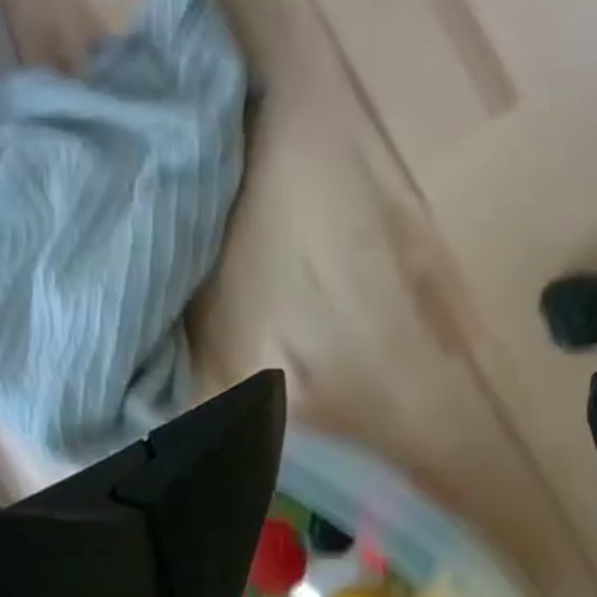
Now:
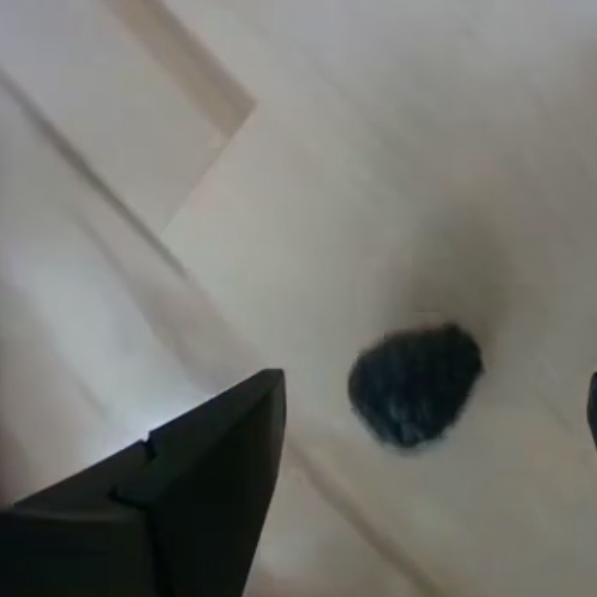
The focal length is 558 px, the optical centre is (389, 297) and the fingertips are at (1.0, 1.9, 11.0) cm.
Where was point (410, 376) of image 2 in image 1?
[591, 300]
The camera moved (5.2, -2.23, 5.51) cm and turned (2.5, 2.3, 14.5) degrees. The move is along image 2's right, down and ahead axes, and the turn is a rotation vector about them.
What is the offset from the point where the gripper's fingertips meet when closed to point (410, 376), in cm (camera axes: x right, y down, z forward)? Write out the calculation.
Same point in image 1: (591, 300)
Lens distortion: small
Without the rotation = (591, 300) rotated by (-2.5, -2.3, -14.5) degrees = (564, 277)
Parallax in x = 564 − 410 = 154 px
Pixels from centre = 564 − 389 = 175 px
Depth = (focal length × move right − pixels from centre × move ahead) / parallax = (558 × 5.2 − 175 × 5.51) / 154 = (2901.6 − 964.25) / 154 = 1937.35 / 154 = 12.6 cm
Right of the camera = (x − centre x) × depth / focal length = (410 − 389) × 12.6 / 558 = 0.5 cm
Down from the camera = (y − centre y) × depth / focal length = (376 − 297) × 12.6 / 558 = 1.8 cm
Offset = (right, down, depth) − fingertips = (0.5, 1.8, 12.6) − (1.0, 1.9, 11.0) = (-0.5, -0.1, 1.6) cm
If I closed now, would that point be between the fingertips? no
